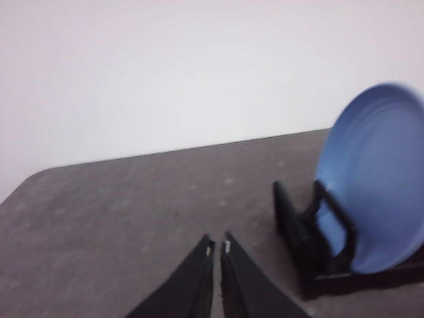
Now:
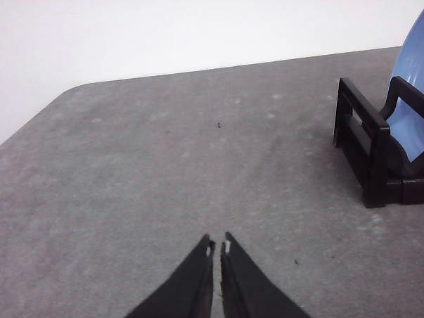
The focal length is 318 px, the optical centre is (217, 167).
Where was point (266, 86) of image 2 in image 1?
[219, 171]
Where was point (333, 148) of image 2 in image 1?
[276, 238]
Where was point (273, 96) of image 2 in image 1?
[224, 181]
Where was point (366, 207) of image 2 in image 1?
[302, 300]
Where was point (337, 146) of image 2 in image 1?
[279, 235]
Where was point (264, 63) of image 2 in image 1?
[217, 145]
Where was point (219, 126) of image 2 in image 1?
[176, 216]
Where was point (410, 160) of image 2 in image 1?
[334, 256]
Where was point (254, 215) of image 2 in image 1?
hidden
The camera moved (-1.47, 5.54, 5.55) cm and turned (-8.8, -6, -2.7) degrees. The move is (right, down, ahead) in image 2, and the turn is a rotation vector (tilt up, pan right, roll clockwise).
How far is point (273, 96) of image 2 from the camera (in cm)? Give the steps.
Match in image 1: (224, 181)
Lens distortion: small
Corrected for the turn = (224, 181) rotated by (8.8, 6, 2.7) degrees = (258, 133)
Parallax in y = 133 - 96 = 37 px
Pixels from centre = 133 - 167 = -34 px
Depth = (focal length * move down - pixels from centre * move ahead) / parallax = (318 * 5.54 - (-34) * 5.55) / 37 = (1761.72 - (-188.7)) / 37 = 1950.42 / 37 = 52.7 cm
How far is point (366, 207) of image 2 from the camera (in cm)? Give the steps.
Match in image 1: (302, 300)
Lens distortion: small
Corrected for the turn = (302, 300) rotated by (8.8, 6, 2.7) degrees = (328, 253)
Parallax in y = 253 - 207 = 46 px
Pixels from centre = 253 - 167 = 86 px
Depth = (focal length * move down - pixels from centre * move ahead) / parallax = (318 * 5.54 - 86 * 5.55) / 46 = (1761.72 - 477.3) / 46 = 1284.42 / 46 = 27.9 cm
